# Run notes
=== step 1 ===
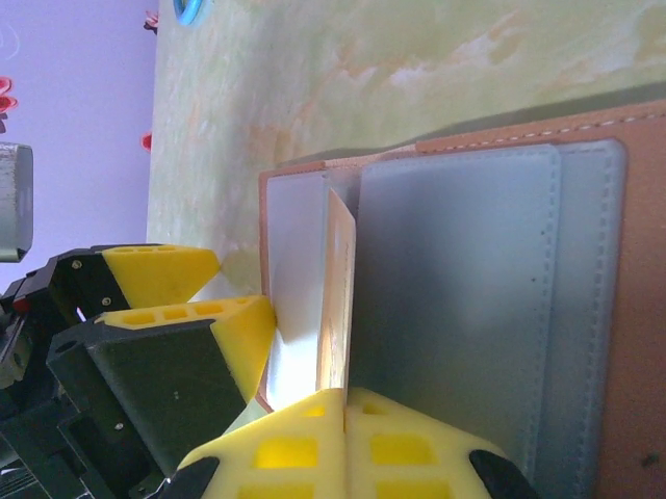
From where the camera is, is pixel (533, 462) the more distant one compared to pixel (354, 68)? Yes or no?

No.

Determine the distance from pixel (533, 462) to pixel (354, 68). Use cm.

11.9

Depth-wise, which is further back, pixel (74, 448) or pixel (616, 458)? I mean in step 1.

pixel (74, 448)

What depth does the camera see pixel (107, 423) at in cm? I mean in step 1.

12.5

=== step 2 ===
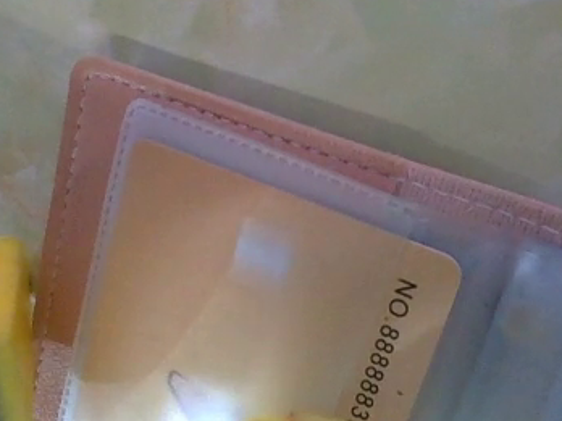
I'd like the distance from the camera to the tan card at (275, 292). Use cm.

9.6

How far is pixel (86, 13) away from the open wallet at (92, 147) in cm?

2.5

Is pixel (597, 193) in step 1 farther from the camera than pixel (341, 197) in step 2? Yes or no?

No.

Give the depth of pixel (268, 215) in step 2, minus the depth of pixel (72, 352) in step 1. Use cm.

-2.4

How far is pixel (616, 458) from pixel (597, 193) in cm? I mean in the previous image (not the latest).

4.3

